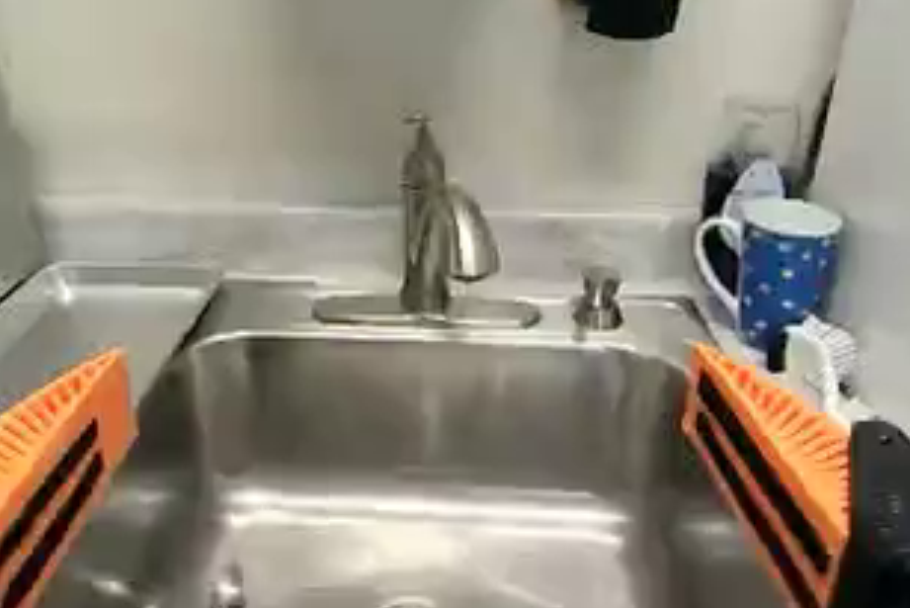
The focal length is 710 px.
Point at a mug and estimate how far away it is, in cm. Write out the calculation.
Position in the image: (781, 235)
Edge pixels: (720, 298), (837, 218)
Size in the image = √((837 - 720)² + (298 - 218)²) = 142 px
Actual size ≈ 14.5 cm
Distance = focal length × actual size / size in the image = 710 × 14.5 / 142 = 72.5 cm
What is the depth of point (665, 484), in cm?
71.0
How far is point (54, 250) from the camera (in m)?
0.91
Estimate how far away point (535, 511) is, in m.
0.78
